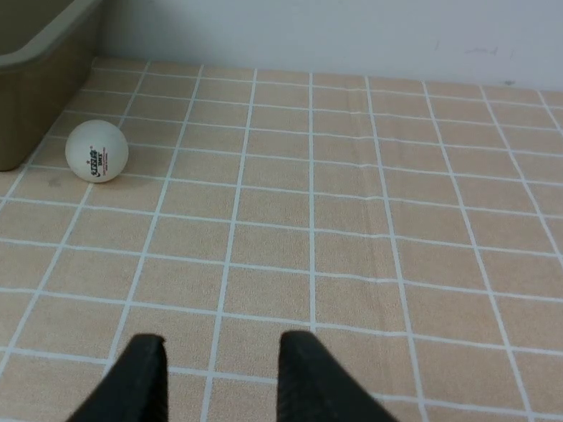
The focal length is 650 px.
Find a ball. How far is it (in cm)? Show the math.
Location: (94, 147)
Edge pixels: (65, 151), (128, 151)
Size in pixels = 128 − 65 = 63 px
Actual size ≈ 3.9 cm
Depth = focal length × actual size / size in pixels = 650 × 3.9 / 63 = 40.2 cm
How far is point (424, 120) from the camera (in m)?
0.51
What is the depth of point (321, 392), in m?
0.09
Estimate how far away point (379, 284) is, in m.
0.36
